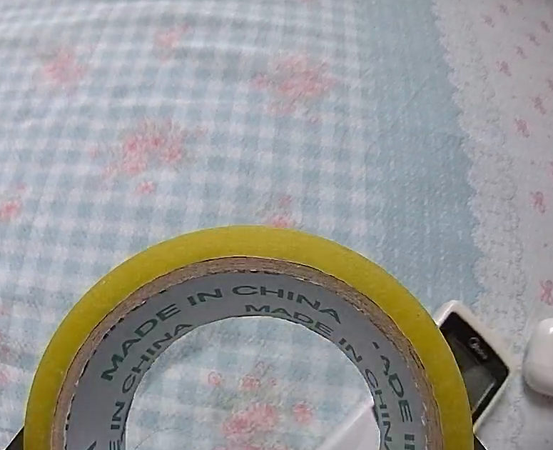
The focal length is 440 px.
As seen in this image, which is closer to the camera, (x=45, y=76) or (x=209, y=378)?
(x=209, y=378)

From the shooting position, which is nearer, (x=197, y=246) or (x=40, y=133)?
(x=197, y=246)

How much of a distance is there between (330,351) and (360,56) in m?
0.215

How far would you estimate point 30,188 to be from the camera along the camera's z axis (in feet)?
0.825

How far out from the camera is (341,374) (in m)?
0.217

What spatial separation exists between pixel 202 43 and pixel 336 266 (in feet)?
0.881

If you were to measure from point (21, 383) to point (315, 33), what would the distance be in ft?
1.022

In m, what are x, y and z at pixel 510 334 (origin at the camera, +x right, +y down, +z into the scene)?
(0.142, 0.061, 0.232)

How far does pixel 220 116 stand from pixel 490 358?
0.218 metres

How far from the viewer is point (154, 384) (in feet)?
0.687

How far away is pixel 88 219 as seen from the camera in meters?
0.244

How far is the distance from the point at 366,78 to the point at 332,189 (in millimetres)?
99

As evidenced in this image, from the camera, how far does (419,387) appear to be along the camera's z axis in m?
0.088

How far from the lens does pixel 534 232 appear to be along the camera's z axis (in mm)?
259

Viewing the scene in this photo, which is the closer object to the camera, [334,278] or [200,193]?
[334,278]

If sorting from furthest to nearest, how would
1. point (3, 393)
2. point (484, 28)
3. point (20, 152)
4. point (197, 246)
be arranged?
point (484, 28) > point (20, 152) > point (3, 393) > point (197, 246)

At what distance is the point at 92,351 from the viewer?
84 mm

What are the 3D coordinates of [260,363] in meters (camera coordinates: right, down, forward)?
(-0.008, 0.071, 0.217)

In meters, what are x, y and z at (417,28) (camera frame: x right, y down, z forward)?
(0.117, -0.167, 0.329)

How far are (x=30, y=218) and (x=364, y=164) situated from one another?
0.690 ft

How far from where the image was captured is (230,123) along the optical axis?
0.276 m

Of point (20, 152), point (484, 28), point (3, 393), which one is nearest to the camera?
point (3, 393)

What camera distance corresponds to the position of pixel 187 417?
0.203m
